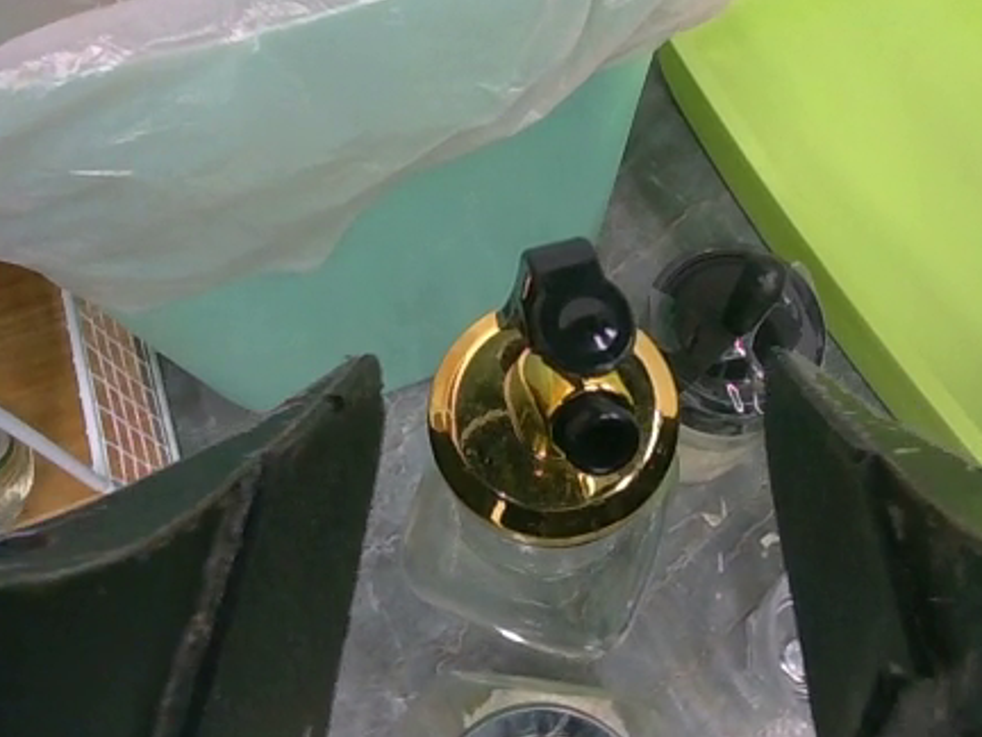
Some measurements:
left or right of the jaws: the teal bin @ (426, 262)
Answer: left
Depth to the teal bin @ (426, 262), please.
Answer: about 0.265 meters
Fingertips to the gold pourer @ (553, 399), what's the distance?
Answer: about 0.051 meters
